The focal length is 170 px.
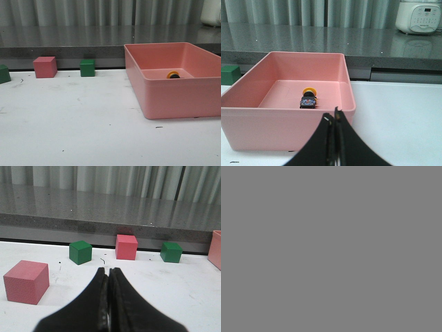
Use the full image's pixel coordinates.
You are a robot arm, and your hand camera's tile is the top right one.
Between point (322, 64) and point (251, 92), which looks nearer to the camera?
point (251, 92)

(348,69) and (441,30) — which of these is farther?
(441,30)

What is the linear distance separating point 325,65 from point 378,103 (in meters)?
0.208

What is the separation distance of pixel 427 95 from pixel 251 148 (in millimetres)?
502

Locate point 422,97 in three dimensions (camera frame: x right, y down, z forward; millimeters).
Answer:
(278, 56, 517)

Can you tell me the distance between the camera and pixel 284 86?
546 millimetres

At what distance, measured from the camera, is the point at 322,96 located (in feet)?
1.636

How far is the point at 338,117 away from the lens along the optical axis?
10.2 centimetres

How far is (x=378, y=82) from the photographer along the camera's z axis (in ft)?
1.961

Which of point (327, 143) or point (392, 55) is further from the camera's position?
point (392, 55)

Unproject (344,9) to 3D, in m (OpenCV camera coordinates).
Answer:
(0.090, -0.443, 1.097)

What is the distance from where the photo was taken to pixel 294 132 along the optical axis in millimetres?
298

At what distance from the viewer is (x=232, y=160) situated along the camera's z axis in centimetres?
30.2

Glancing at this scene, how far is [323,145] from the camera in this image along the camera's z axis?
7.4 cm

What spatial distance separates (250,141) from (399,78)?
1.645 feet

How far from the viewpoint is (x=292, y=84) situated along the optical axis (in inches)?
22.03

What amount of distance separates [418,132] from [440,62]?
299mm
